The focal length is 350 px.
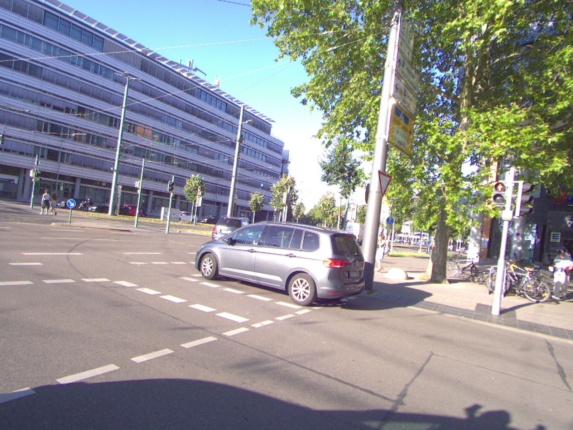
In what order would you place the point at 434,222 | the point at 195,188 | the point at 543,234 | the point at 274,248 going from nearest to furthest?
the point at 274,248, the point at 434,222, the point at 543,234, the point at 195,188

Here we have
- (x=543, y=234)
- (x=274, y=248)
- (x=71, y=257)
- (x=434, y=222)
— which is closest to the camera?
(x=274, y=248)

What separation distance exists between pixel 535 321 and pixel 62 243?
14.1 m

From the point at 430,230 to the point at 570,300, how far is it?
7048 mm

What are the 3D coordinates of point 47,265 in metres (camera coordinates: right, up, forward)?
(-5.33, -1.09, 7.77)

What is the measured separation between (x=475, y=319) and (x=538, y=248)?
32.1 m

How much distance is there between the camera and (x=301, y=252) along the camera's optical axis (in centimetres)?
746

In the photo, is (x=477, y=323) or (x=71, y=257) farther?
(x=71, y=257)

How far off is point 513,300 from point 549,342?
4.50 metres

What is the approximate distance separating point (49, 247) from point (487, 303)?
42.3 feet

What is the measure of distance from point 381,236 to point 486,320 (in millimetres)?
6867

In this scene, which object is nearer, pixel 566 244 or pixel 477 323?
pixel 477 323

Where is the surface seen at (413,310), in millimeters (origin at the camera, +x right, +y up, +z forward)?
(3082, -2236, 8595)

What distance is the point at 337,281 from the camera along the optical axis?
6922 mm

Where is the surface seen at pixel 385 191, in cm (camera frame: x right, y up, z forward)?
(290, 66, 1048)

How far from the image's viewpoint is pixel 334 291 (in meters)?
6.89

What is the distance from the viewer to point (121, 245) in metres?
13.5

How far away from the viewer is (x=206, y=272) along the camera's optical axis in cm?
885

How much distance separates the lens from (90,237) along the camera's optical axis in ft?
48.7

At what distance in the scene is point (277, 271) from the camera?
297 inches

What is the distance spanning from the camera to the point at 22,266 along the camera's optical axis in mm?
7460

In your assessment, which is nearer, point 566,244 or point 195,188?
point 566,244

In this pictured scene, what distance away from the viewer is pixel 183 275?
901 centimetres
